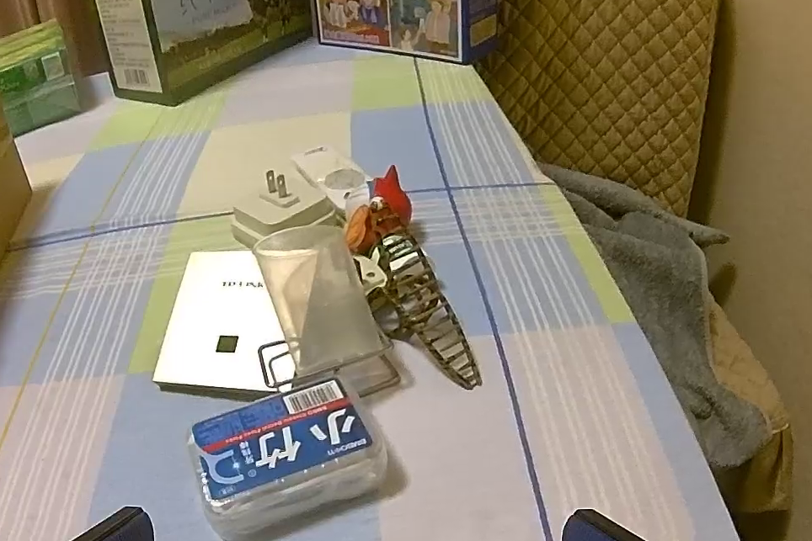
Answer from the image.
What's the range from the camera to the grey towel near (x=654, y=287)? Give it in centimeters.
about 75 cm

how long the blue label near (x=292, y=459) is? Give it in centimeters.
about 8 cm

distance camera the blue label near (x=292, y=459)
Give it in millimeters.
about 273 mm

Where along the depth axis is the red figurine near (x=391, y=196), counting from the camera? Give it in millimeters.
about 411 mm

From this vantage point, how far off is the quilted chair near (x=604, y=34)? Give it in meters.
about 0.74 m

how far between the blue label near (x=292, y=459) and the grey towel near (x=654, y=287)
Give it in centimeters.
about 65 cm

